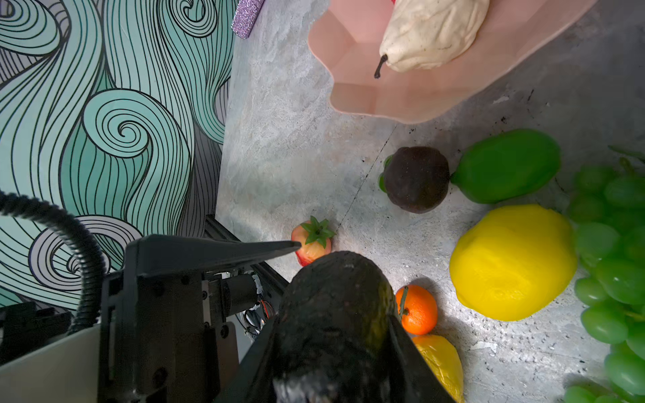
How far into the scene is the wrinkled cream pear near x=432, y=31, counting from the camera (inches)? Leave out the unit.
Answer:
6.8
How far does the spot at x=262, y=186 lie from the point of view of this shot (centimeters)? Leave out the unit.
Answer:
45.7
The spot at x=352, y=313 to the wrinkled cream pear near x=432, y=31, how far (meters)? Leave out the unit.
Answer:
0.196
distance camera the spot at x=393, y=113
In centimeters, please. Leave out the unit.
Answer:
20.9
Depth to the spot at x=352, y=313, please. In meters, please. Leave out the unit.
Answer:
0.076
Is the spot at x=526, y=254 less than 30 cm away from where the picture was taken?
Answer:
yes
